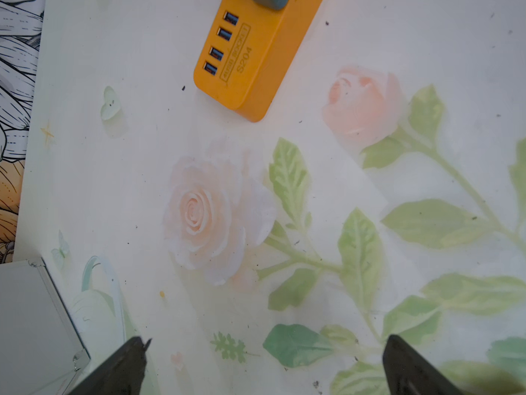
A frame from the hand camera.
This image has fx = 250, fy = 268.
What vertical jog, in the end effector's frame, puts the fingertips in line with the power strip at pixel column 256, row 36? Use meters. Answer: 0.108 meters up
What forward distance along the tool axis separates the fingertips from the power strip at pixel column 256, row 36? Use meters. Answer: approximately 0.124 meters
